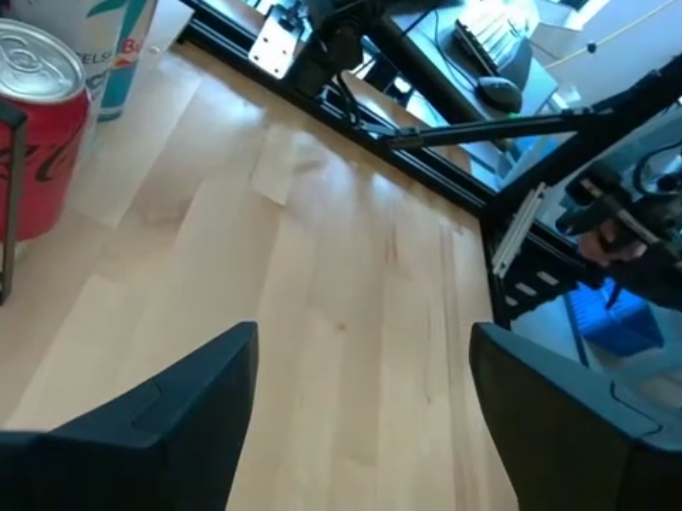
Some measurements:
how far should the hand go to the side and up or down to be in front of the silver can at <84, 22>
Measure in inches.
=> left by 5.5 inches, up by 3.7 inches
In the gripper's camera frame: up or down to point at the red Coca-Cola can at <2, 54>?
=> up
Is the red Coca-Cola can at <2, 54> left or right of the robot hand?
=> left
how far away is the red Coca-Cola can at <2, 54> from the camera in this shot
Measure in inches.
=> 8.4 inches
Along the line the hand is pointing, how far ahead of the fingertips does the silver can at <84, 22> lie in inches?
=> 7.2 inches
